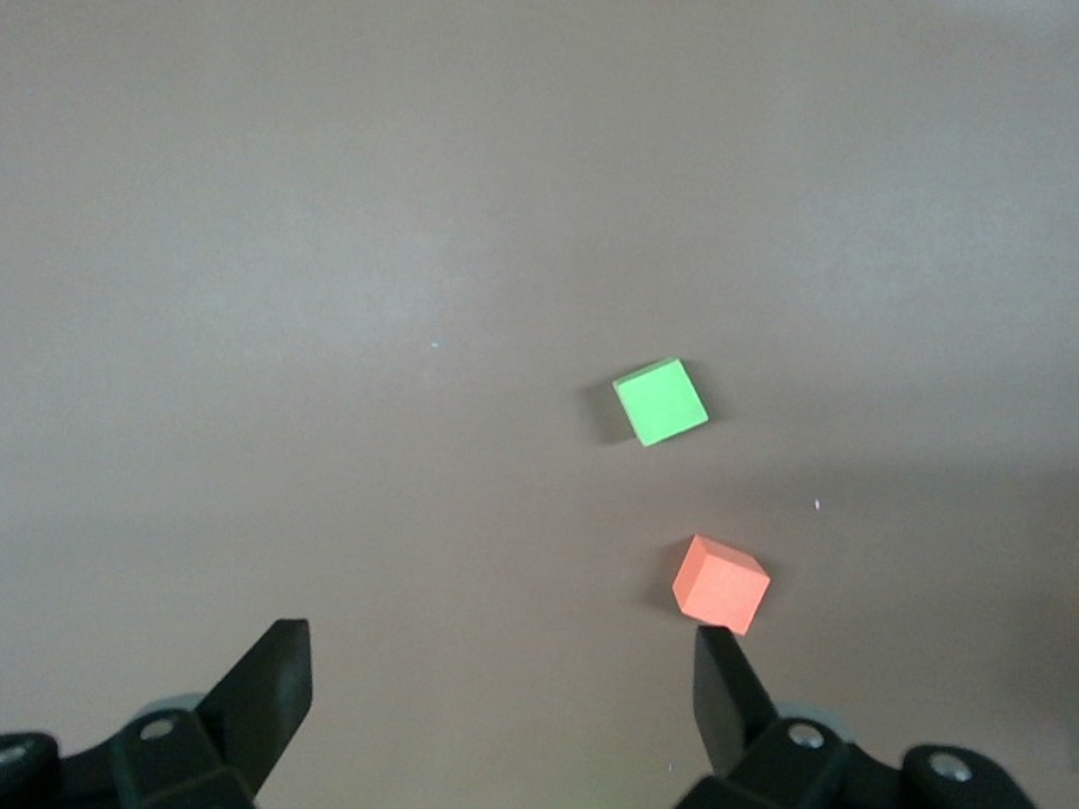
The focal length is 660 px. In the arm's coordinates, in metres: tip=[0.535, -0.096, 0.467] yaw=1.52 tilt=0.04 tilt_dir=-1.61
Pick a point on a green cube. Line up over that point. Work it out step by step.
Green cube: at (658, 395)
Where the gripper would land: (555, 432)
Error right in the picture ~ 0.092 m
Error up in the picture ~ 0.039 m
Picture right, in the arm's axes = (cos(yaw), sin(yaw)) = (cos(1.52), sin(1.52)) = (0.051, 0.999)
Picture up, in the arm's axes = (-sin(yaw), cos(yaw)) = (-0.999, 0.051)
Move = error right * picture right + error up * picture up = 0.092 * (0.051, 0.999) + 0.039 * (-0.999, 0.051) = (-0.034, 0.094) m
Goal = tip + move = (0.535, -0.096) + (-0.034, 0.094) = (0.501, -0.002) m
Distance to move = sqrt((-0.034)**2 + 0.094**2) = 0.100 m
Lined up before the move (within 0.02 m)? 0.100 >= 0.02, so no
